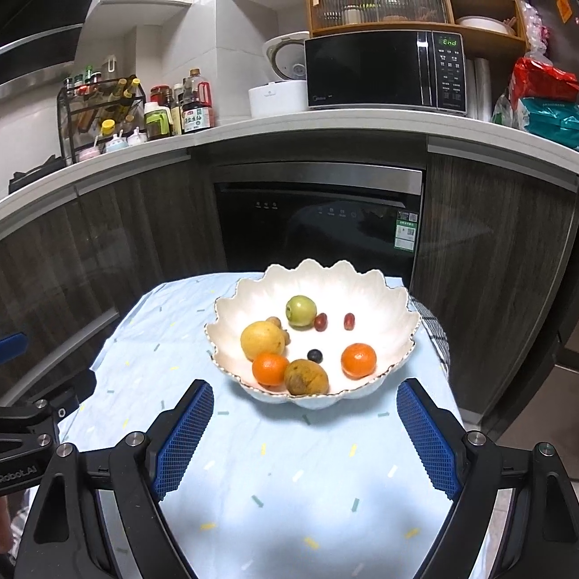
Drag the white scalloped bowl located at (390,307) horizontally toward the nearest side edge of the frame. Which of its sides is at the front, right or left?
right

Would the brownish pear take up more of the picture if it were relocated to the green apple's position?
no

